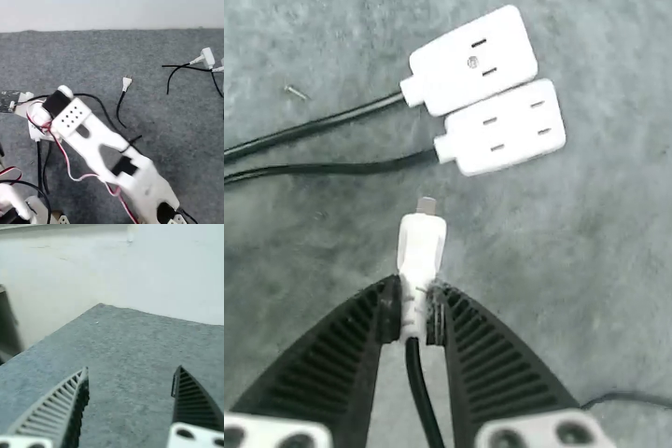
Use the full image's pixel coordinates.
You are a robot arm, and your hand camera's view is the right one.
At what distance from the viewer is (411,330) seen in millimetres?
125

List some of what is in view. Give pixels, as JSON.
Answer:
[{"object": "white two-prong plug", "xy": [420, 240]}]

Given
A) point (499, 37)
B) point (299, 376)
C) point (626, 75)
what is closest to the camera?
point (299, 376)

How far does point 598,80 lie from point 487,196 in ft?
0.253

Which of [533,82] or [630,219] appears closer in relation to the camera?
[533,82]

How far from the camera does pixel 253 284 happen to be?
0.669 ft

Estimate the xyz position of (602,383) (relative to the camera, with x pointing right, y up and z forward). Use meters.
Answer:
(0.089, -0.091, 0.243)

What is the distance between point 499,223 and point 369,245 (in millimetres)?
65

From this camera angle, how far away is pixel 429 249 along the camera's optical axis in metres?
0.134

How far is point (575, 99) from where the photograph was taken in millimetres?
205

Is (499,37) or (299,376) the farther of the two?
(499,37)

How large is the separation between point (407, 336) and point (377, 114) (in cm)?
11.1

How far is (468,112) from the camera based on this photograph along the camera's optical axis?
18.3cm

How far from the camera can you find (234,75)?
18.3cm

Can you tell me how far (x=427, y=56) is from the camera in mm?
176

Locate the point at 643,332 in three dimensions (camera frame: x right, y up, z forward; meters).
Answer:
(0.110, -0.061, 0.239)

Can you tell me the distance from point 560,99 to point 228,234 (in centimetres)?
17.0

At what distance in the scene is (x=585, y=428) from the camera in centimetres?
7.2
